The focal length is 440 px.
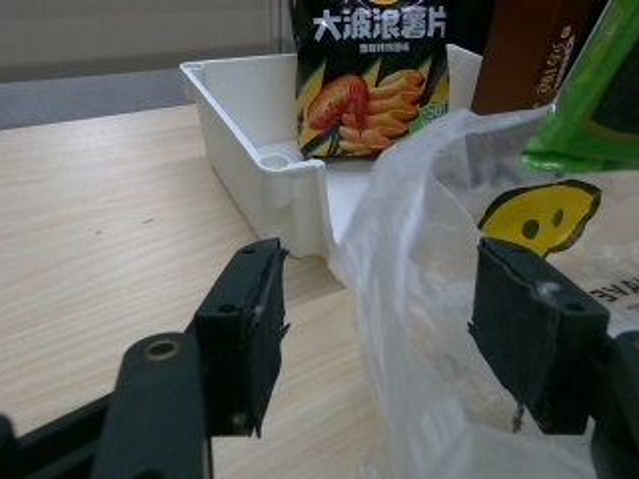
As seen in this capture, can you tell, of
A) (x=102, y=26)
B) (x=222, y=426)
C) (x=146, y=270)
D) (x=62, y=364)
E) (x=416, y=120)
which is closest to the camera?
(x=222, y=426)

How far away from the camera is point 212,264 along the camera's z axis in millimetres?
294

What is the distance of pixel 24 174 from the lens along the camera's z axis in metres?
0.368

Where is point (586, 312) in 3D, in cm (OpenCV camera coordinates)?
(4.4, 1.2, 6.9)

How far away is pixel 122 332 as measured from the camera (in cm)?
24.7

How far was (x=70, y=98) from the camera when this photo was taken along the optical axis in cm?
206.9

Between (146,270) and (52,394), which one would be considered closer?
(52,394)

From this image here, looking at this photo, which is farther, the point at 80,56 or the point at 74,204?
the point at 80,56

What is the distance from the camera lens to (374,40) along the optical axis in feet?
1.114

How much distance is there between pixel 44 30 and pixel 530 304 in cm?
162.8

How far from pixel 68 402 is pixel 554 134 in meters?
0.261

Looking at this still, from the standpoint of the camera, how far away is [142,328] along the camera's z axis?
249 millimetres

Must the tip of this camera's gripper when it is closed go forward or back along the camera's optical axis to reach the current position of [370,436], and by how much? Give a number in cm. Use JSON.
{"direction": "forward", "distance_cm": 9.2}

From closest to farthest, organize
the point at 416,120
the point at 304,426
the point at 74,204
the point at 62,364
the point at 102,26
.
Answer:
the point at 304,426 → the point at 62,364 → the point at 74,204 → the point at 416,120 → the point at 102,26

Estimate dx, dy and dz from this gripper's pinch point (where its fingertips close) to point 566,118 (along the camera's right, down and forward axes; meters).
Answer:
(0.094, -0.062, 0.074)

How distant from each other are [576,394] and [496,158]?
0.160m

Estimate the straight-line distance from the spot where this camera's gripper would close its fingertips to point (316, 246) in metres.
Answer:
0.174

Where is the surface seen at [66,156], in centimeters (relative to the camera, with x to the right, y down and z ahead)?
(-22.2, -7.3, 39.4)

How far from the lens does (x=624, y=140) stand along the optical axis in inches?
7.58

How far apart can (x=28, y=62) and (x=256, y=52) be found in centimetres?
72.5

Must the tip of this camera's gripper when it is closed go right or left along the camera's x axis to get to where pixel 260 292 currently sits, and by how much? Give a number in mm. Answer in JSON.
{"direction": "left", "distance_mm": 27}

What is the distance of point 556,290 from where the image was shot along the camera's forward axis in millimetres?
76

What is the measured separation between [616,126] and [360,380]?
0.570ft

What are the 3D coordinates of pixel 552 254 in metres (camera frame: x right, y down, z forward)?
(0.161, 0.010, 0.289)

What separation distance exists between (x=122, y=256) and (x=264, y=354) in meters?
0.245

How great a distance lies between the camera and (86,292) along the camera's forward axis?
0.881 feet

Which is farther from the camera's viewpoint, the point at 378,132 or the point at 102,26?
the point at 102,26
